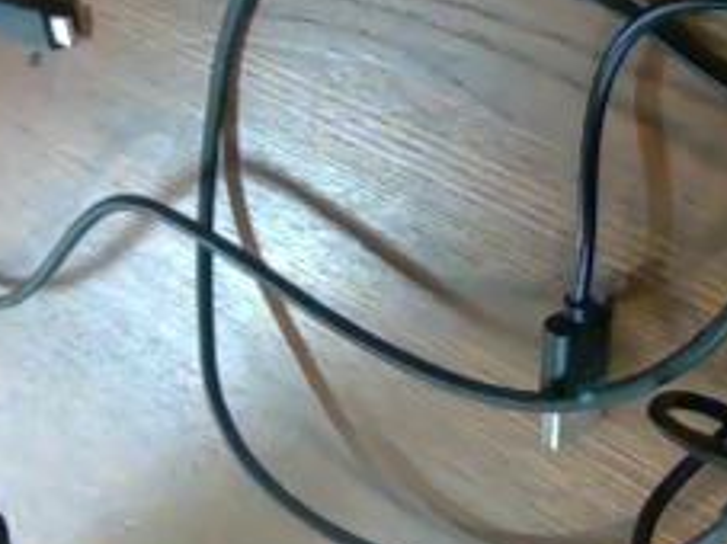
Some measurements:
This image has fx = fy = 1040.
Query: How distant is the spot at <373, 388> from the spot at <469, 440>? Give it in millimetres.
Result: 28 mm.
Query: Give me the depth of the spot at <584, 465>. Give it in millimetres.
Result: 220 mm.
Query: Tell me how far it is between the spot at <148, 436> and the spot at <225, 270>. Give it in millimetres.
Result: 76 mm.
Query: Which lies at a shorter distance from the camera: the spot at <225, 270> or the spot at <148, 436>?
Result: The spot at <225, 270>.
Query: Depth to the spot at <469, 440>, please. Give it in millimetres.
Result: 241 mm.
